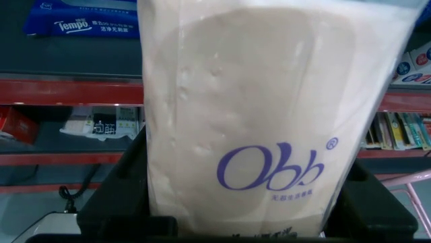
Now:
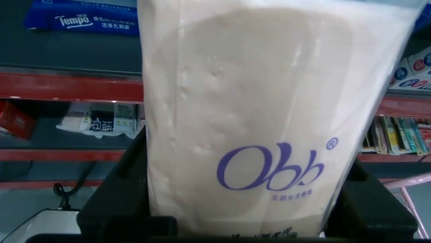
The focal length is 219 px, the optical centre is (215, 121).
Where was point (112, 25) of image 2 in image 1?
[111, 29]
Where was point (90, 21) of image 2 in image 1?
[89, 26]
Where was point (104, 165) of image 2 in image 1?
[108, 167]
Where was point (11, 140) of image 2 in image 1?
[16, 145]
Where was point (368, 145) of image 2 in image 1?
[372, 141]
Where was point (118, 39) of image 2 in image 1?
[117, 42]
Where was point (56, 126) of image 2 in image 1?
[60, 130]
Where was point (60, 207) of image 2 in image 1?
[66, 210]
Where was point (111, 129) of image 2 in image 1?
[114, 132]
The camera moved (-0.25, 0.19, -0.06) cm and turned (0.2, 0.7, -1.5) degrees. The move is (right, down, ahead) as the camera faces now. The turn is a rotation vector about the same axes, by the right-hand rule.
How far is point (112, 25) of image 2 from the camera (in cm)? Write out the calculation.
Same point in image 1: (111, 29)
Lens distortion: small
Corrected for the turn = (111, 29) rotated by (-0.2, -0.7, 1.5) degrees = (110, 27)
Disparity in x = 110 - 112 = -2 px, too small to triangulate
Depth: about 30.1 cm
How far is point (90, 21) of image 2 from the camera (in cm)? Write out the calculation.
Same point in image 1: (89, 26)
Lens distortion: small
Corrected for the turn = (89, 26) rotated by (-0.2, -0.7, 1.5) degrees = (88, 23)
Disparity in x = 88 - 90 = -2 px, too small to triangulate
Depth: about 29.3 cm
